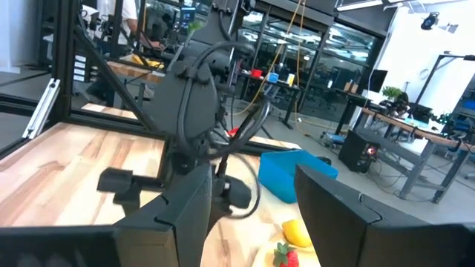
- If the camera faces along -z, as in OpenGL, which would have the smaller z coordinate, the strawberry located at column 286, row 256 or the blue tupperware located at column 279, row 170?
- the blue tupperware
- To close the horizontal gap between the lemon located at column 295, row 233 and the gripper by moving only the gripper, should it be shifted right or left?
- right
- Should someone who says the blue tupperware appears left of the gripper in the wrist camera view be corrected?
- yes
- From the wrist camera's view, if the gripper slides left, is it moving toward or away from the strawberry located at column 286, row 256?
- away from
- If fog creeps into the image from the bottom edge, which of the blue tupperware or the lemon is swallowed first?
- the lemon
